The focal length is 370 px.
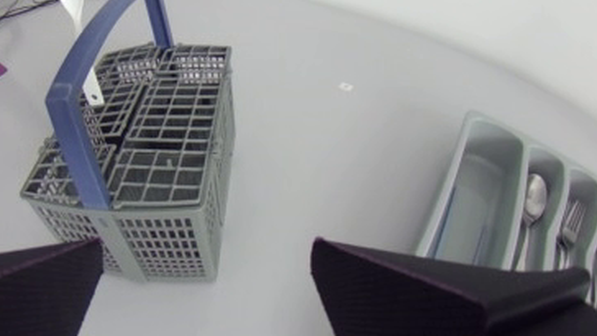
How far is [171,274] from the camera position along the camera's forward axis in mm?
306

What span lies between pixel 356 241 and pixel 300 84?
27.0 cm

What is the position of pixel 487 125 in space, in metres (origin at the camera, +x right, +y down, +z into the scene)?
(0.237, -0.048, 0.417)

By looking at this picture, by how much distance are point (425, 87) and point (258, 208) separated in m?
0.345

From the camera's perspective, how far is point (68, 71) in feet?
0.592

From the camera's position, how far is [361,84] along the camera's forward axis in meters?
0.553

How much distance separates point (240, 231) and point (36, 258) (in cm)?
30.1

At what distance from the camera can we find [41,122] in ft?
1.514

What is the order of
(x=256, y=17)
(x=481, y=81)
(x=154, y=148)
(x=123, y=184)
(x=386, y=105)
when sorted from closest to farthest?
1. (x=123, y=184)
2. (x=154, y=148)
3. (x=386, y=105)
4. (x=481, y=81)
5. (x=256, y=17)

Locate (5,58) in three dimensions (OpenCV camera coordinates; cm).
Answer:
(-62.7, -24.3, 60.4)

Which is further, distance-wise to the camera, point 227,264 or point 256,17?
point 256,17

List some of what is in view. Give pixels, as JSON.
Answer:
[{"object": "spoon", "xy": [535, 197]}]

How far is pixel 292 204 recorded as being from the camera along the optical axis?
1.289 ft

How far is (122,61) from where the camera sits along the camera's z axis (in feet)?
1.169

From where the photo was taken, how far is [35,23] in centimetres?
72.5

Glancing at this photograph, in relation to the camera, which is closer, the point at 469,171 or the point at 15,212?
the point at 15,212

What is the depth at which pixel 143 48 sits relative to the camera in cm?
37.3

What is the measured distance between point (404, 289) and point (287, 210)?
0.317 m
